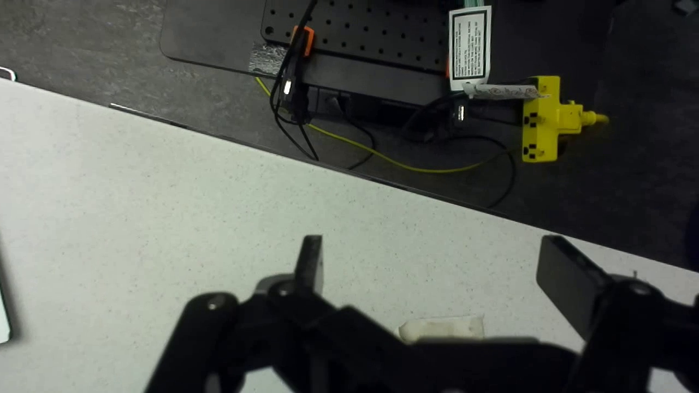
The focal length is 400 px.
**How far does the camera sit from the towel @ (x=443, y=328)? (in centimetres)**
50.4 centimetres

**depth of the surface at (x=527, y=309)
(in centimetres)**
50.4 centimetres

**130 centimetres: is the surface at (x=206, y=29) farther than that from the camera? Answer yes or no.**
No

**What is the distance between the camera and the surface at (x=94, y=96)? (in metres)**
1.450 metres

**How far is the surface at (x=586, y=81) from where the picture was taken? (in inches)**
20.8 inches

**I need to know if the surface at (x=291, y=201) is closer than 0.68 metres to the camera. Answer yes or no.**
Yes

